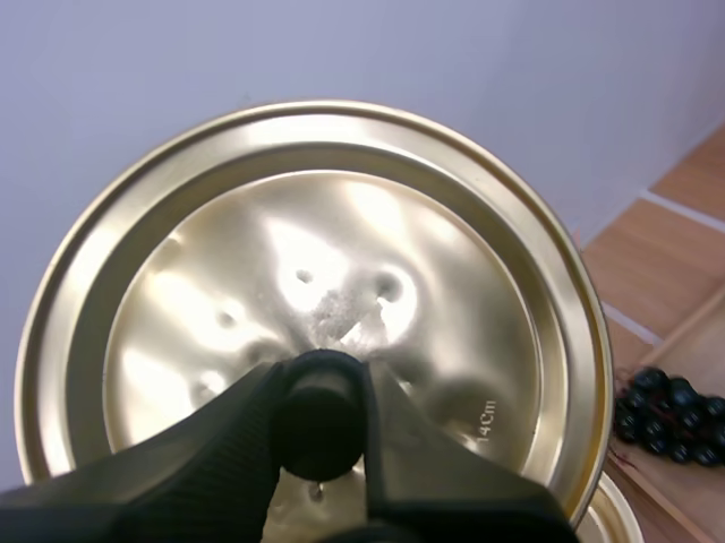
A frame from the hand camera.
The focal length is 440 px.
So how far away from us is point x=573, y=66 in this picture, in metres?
0.381 metres
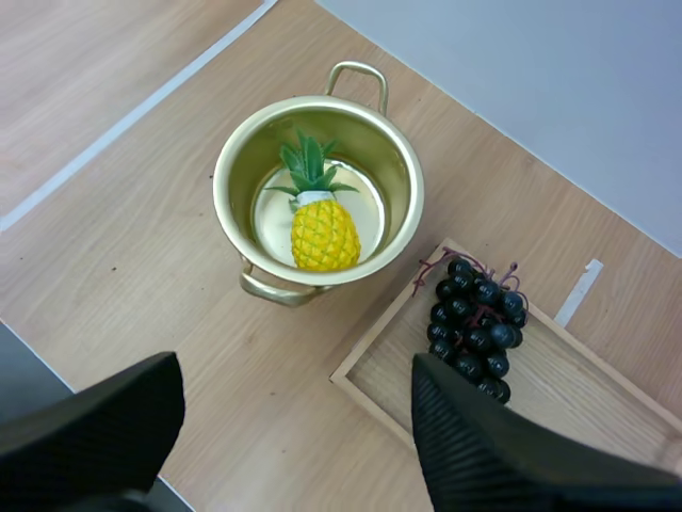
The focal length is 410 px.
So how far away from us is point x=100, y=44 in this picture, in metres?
0.433 metres
